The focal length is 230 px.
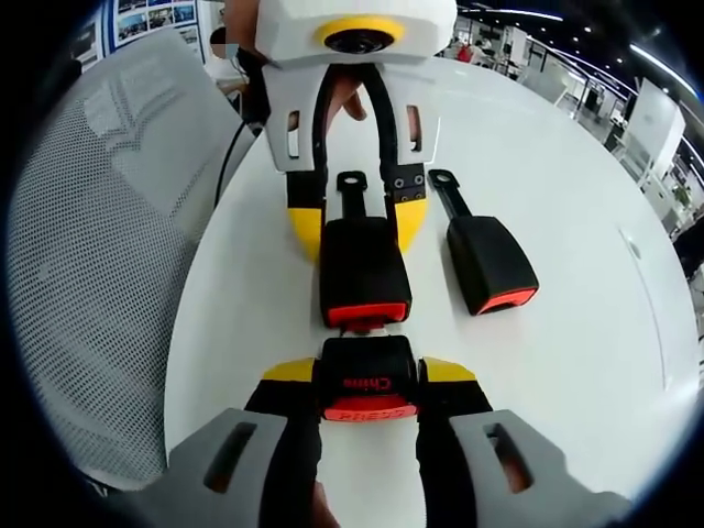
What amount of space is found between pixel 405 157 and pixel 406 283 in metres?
0.075

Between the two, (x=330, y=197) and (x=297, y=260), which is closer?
(x=297, y=260)

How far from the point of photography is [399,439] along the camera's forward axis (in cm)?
10.5

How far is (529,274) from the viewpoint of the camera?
13.6cm

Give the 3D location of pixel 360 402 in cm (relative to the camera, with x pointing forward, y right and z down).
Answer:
(9.9, 0.0, 6.9)

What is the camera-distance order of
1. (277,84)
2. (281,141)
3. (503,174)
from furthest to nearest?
1. (503,174)
2. (281,141)
3. (277,84)

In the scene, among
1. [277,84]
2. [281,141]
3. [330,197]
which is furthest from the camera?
[330,197]

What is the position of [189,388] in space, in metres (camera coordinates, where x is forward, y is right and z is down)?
(0.112, -0.119, 0.089)

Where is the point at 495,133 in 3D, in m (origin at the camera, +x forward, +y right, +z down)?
(0.343, 0.261, -0.246)

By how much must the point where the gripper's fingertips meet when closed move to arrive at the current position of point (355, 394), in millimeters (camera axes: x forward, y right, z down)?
(-26, -6, 2)

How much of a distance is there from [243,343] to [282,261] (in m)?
0.070

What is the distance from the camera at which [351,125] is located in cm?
31.2

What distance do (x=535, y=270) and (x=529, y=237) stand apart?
0.140 feet

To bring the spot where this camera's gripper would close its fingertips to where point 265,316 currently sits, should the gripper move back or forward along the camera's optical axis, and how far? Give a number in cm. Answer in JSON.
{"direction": "forward", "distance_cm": 2.3}

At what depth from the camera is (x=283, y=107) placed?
0.324 feet

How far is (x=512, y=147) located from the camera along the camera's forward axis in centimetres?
31.7

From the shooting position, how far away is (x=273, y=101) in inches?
3.77

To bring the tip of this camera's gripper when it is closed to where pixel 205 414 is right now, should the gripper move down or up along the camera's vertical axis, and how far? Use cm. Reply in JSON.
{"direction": "down", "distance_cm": 4.0}

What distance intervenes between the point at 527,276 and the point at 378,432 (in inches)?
5.61

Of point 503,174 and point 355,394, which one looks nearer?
point 355,394

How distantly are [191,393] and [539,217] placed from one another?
0.378 meters

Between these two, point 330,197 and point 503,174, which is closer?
point 330,197

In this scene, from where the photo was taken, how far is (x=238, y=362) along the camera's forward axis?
0.421ft

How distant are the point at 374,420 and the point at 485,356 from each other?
8.4 centimetres

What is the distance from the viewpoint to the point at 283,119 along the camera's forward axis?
0.340 ft

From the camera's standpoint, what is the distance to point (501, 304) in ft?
0.473

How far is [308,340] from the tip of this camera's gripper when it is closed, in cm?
4.1
